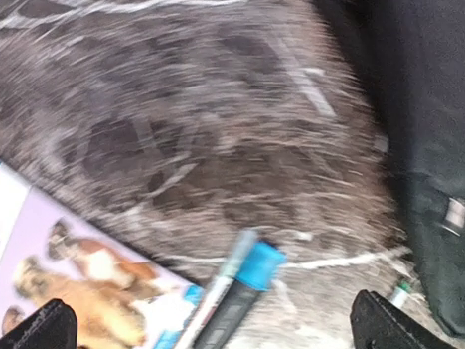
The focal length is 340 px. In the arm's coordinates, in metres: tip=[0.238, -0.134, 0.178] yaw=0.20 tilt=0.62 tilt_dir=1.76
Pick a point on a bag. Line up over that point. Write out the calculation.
Bag: pixel (454, 97)
Where the gripper would land: (213, 251)
Gap right in the picture ≈ 0.186 m
Gap up in the picture ≈ 0.103 m
Picture right, in the arm's axes = (cos(yaw), sin(yaw)) = (cos(0.20), sin(0.20)) = (0.980, 0.199)
Picture up, in the arm's axes = (-sin(yaw), cos(yaw)) = (-0.199, 0.980)
Move = gap right × picture right + gap up × picture up = 0.186 × (0.980, 0.199) + 0.103 × (-0.199, 0.980) = (0.162, 0.138) m
Goal = tip + move = (0.238, -0.134) + (0.162, 0.138) = (0.400, 0.004) m
Length of the move = √(0.162² + 0.138²) = 0.213 m
Lined up already (within 0.02 m)? 0.213 ≥ 0.02, so no
